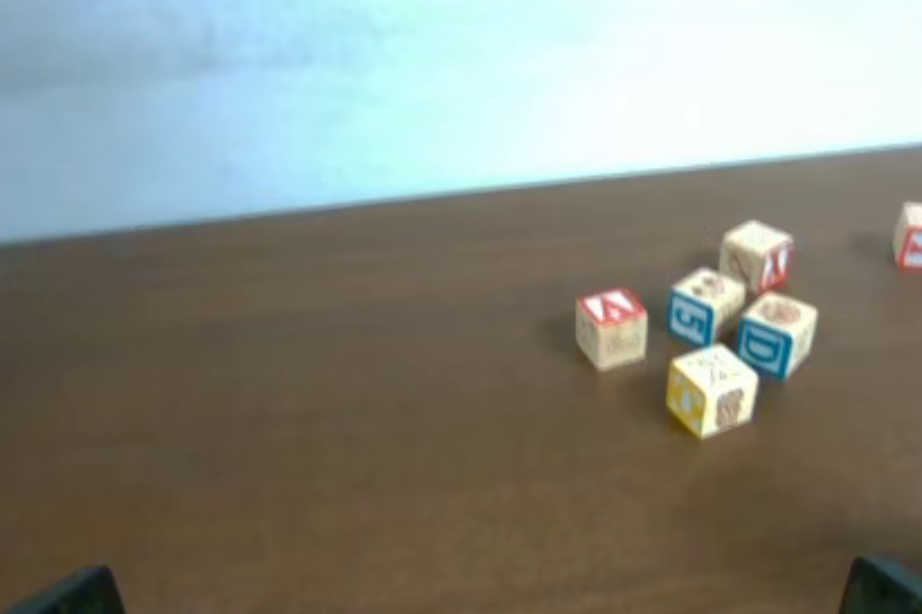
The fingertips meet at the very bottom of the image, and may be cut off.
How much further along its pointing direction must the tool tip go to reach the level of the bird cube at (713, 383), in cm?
around 23.5 centimeters
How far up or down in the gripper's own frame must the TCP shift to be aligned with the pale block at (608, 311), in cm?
9.0 centimeters down
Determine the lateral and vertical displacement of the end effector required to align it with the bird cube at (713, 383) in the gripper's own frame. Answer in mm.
108 millimeters to the right; 99 millimeters down
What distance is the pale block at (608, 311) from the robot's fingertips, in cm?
around 32.1 centimeters
